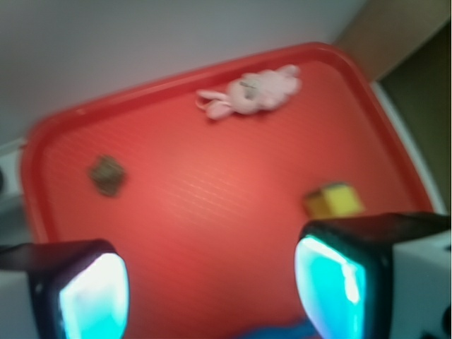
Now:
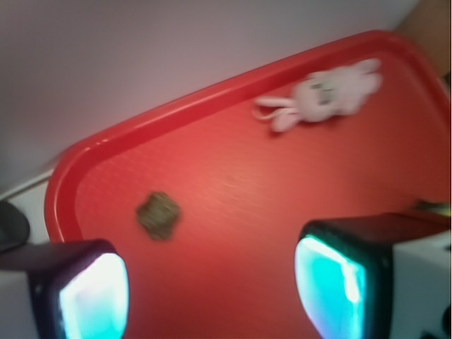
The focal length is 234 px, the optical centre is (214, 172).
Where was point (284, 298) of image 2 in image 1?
[205, 251]
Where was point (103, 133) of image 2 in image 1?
[71, 110]
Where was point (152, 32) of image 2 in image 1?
[108, 34]
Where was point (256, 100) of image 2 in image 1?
[197, 92]
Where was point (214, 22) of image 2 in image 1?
[157, 29]
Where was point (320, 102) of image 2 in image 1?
[246, 98]
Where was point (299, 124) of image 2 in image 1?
[232, 115]
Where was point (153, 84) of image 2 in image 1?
[112, 73]
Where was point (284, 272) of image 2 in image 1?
[207, 230]
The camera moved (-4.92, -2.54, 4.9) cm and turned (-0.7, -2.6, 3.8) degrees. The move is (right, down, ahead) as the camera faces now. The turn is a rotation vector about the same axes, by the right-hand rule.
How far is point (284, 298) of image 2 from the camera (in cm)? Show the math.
Match in image 1: (205, 251)
Lens distortion: small
Without the rotation = (205, 251) rotated by (0.7, 2.6, -3.8) degrees = (221, 248)
Parallax in x = 221 − 284 = -63 px
Pixels from centre = 221 − 214 = 7 px
Depth = (focal length × move right − pixels from centre × move ahead) / parallax = (234 × (-4.92) − 7 × 4.9) / (-63) = (-1151.28 − 34.3) / (-63) = -1185.58 / (-63) = 18.8 cm
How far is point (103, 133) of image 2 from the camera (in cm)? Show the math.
Match in image 1: (71, 110)
Lens distortion: too large to triangulate
Depth by eye ≈ 19.1 cm
